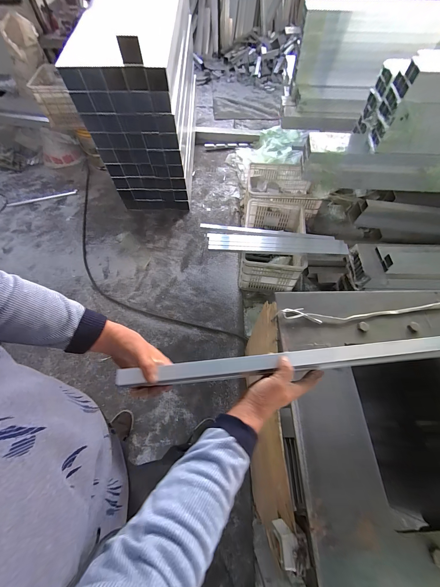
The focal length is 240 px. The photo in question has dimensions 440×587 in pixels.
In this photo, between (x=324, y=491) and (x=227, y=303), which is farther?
(x=227, y=303)

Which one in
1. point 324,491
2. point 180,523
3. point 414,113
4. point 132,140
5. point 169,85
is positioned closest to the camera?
point 180,523

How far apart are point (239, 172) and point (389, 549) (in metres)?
2.38

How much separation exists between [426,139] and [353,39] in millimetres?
1021

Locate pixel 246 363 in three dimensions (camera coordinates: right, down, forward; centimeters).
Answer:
(4.8, 12.8, 44.0)

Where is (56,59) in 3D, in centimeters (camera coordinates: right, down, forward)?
(-123.4, -177.3, 182.7)

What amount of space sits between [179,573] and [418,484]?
519mm

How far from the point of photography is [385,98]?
3.829 ft

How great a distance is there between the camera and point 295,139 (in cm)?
232.5

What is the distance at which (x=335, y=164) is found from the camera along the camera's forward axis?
128.2 centimetres

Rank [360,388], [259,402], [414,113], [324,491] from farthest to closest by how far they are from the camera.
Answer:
[414,113] > [360,388] > [324,491] > [259,402]

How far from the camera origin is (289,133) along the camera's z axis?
7.843 ft

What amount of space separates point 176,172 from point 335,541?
1853 millimetres

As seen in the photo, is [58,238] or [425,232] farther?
[58,238]

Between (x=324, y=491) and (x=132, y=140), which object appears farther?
(x=132, y=140)

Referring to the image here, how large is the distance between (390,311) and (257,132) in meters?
2.47

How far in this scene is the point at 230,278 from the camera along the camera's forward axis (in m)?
1.66

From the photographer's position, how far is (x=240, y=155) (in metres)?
2.40

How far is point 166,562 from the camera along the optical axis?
26.5cm

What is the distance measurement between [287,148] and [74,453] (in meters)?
2.73

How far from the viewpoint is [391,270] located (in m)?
1.12

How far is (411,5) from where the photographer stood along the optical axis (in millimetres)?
1486

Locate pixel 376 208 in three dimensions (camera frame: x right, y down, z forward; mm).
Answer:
(877, -476, 1355)
